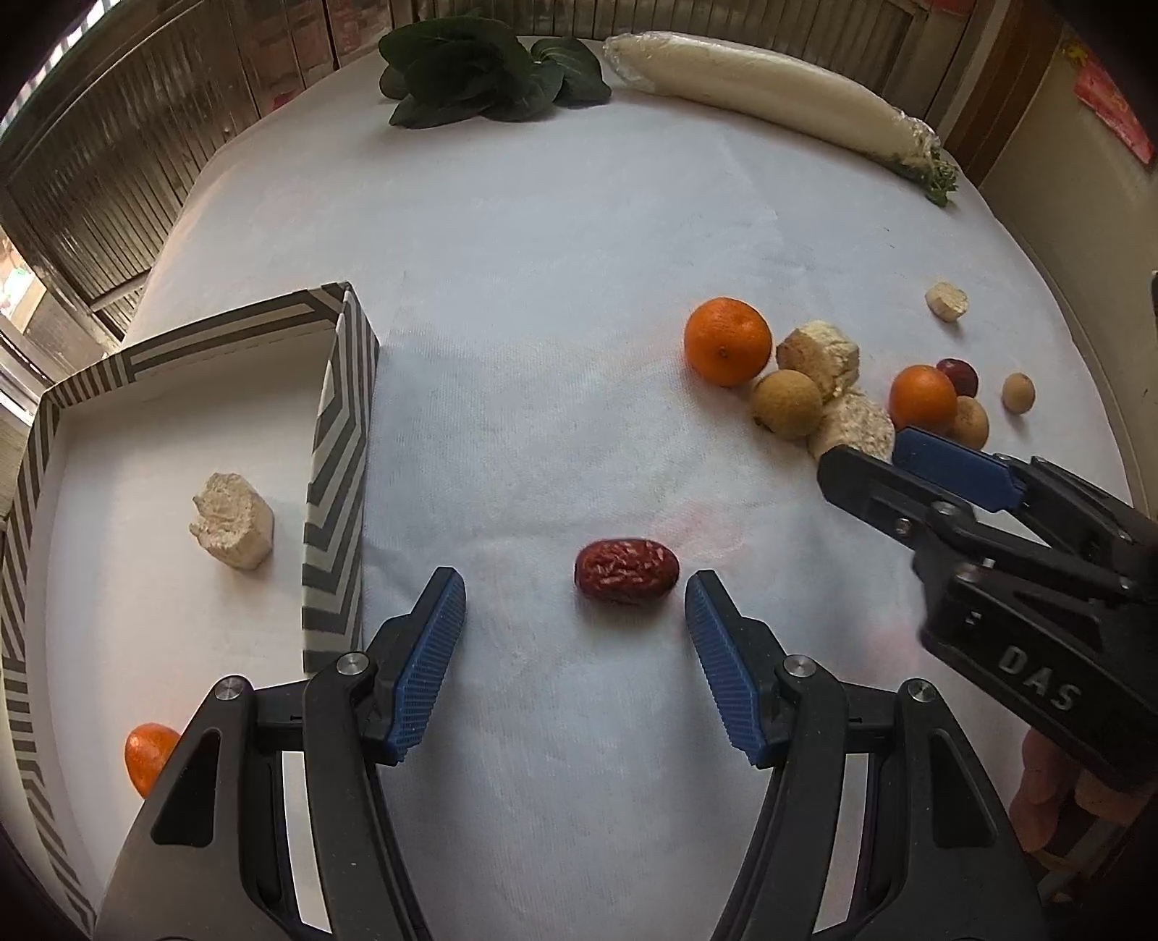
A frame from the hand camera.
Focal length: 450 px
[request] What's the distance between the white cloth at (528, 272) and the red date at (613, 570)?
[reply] About 5.0 inches apart.
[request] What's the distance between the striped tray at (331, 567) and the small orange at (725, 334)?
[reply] About 5.4 inches apart.
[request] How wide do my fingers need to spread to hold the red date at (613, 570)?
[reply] Roughly 0.7 inches.
